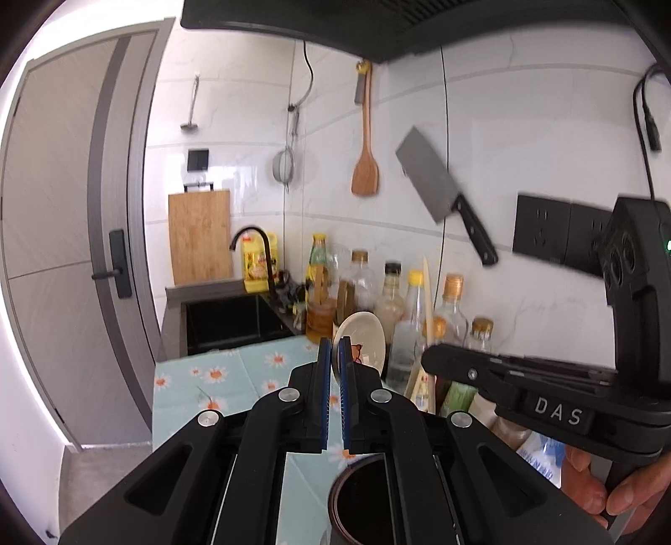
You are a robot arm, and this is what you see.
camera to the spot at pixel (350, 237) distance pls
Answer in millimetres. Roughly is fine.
Around 677 mm.

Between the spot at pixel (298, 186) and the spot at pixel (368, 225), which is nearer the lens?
Looks like the spot at pixel (368, 225).

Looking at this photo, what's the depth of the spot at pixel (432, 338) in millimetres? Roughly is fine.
The camera is 346 mm from the spot at pixel (432, 338).

